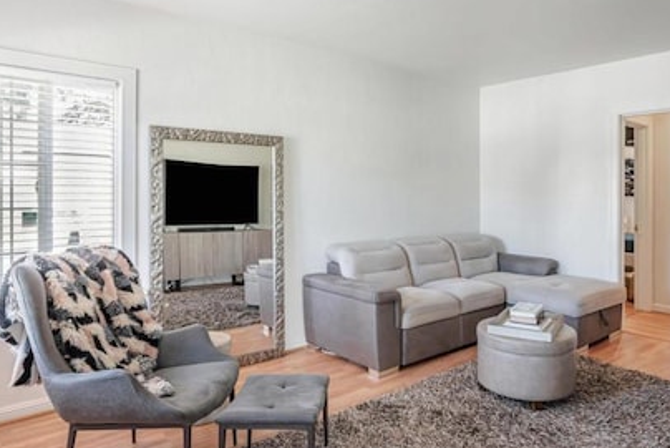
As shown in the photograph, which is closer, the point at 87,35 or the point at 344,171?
the point at 87,35

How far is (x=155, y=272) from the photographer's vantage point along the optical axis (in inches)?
132

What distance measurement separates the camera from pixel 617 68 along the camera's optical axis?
4.11 m

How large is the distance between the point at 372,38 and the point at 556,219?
258cm

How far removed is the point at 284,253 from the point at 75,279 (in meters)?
1.70

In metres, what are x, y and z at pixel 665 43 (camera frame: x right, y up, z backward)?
(2.63, 1.43, -3.54)

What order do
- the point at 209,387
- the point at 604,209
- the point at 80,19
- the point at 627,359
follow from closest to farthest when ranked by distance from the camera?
the point at 209,387
the point at 80,19
the point at 627,359
the point at 604,209

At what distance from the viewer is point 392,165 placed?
4618 millimetres

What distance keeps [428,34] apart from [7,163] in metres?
2.83

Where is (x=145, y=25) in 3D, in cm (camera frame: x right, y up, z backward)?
(-123, 131, -325)

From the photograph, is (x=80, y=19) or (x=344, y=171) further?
(x=344, y=171)

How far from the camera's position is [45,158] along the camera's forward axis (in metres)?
3.06

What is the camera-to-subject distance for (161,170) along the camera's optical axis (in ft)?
11.0

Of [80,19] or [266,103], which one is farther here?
[266,103]

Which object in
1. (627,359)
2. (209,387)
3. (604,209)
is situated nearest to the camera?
(209,387)

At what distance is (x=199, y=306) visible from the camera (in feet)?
11.6

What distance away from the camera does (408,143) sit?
4740 mm

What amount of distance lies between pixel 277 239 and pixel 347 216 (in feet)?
2.40

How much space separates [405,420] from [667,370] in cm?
204

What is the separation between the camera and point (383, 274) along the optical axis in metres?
4.03

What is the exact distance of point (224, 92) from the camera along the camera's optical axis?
3.60 meters

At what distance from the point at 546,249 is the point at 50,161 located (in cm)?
426

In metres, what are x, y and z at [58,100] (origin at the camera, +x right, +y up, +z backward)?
(-1.64, 0.75, -3.07)
